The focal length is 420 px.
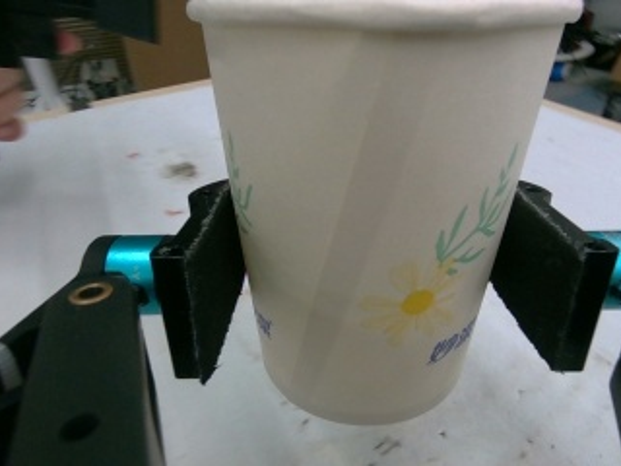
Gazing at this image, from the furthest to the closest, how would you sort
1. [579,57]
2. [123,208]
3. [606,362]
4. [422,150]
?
[579,57], [123,208], [606,362], [422,150]

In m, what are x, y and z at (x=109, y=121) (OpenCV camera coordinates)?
(-0.184, -0.103, 0.395)

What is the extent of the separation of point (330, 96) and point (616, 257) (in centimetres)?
5.2

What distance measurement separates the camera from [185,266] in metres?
0.07

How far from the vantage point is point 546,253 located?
0.07m

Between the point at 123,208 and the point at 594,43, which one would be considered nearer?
the point at 123,208

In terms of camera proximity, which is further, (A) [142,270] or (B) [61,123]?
(B) [61,123]

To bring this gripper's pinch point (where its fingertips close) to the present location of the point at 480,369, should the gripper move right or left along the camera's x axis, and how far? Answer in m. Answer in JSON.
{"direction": "right", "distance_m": 0.055}

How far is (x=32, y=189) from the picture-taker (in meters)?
0.30

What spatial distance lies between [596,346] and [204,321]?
0.585ft

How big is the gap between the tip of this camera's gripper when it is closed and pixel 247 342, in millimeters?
95

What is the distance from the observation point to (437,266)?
0.07 metres

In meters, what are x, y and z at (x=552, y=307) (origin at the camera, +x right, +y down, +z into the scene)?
(0.043, 0.013, 0.073)

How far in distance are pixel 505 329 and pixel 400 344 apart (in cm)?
13.3

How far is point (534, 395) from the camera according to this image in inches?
6.29

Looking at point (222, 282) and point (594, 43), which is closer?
point (222, 282)

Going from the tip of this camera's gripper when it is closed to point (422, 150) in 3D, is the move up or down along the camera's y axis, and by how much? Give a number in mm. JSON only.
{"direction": "up", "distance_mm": 18}

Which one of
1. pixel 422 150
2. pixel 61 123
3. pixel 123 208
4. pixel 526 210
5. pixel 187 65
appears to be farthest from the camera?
pixel 187 65

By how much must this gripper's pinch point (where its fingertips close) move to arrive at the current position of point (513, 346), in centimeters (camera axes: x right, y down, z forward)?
(7.3, 4.3, 6.6)

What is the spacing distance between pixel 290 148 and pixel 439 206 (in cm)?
2.4

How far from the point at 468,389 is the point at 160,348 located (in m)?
0.13

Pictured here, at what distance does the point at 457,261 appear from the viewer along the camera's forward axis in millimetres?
71

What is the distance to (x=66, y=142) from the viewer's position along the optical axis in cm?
36.2

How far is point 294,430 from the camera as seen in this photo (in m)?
0.15

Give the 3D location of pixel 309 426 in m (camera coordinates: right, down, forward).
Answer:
(0.000, 0.071, 0.155)

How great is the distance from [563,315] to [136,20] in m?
0.23

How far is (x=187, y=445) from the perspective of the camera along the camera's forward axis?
5.95 inches
